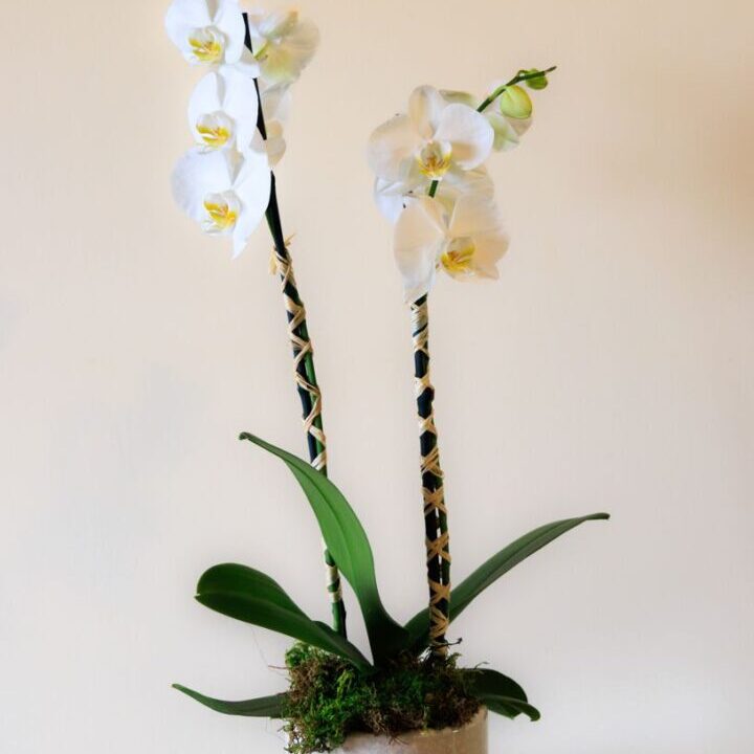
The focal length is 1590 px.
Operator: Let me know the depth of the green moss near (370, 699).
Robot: 121.1 cm.
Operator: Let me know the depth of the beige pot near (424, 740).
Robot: 119.6 cm.
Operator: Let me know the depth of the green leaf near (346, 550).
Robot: 122.5 cm.
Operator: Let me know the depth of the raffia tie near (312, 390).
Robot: 126.3 cm.
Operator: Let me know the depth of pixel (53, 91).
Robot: 145.9 cm.
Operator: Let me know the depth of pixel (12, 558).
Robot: 144.1 cm.
